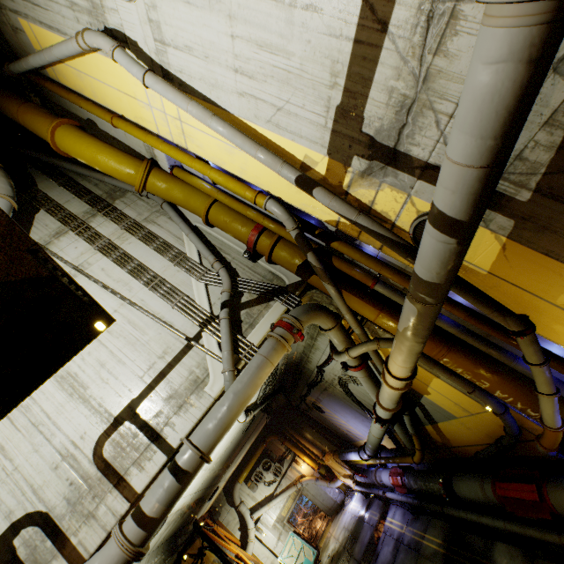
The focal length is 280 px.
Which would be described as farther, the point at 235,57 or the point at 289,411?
the point at 289,411

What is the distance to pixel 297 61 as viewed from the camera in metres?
3.85

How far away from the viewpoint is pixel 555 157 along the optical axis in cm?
298

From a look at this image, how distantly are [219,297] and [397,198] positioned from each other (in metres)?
4.73

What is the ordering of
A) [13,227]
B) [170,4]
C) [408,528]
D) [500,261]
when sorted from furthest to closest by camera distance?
[408,528]
[170,4]
[500,261]
[13,227]

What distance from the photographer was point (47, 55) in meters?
6.16

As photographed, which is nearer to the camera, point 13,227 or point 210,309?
point 13,227

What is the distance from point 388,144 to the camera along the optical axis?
3.90m

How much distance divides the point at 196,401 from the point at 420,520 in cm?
1023

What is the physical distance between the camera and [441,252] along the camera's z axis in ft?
10.4

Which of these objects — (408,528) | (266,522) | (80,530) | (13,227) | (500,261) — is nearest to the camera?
(13,227)

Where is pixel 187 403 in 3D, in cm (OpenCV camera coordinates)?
(-196, 251, 584)

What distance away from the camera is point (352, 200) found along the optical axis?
16.0ft

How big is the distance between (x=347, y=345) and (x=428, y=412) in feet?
12.6

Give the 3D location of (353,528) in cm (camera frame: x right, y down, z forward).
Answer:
(385, 1322, 1513)

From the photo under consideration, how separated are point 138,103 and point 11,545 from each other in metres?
8.70

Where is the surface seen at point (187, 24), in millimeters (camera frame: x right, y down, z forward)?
(-1491, -4056, 4438)

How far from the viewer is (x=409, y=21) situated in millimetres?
2928

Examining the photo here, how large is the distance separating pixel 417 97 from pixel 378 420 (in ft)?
24.8

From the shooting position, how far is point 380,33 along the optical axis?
3.13 meters

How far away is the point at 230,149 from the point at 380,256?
3842 mm

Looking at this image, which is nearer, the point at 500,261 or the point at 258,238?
the point at 500,261

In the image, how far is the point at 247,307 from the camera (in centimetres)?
709
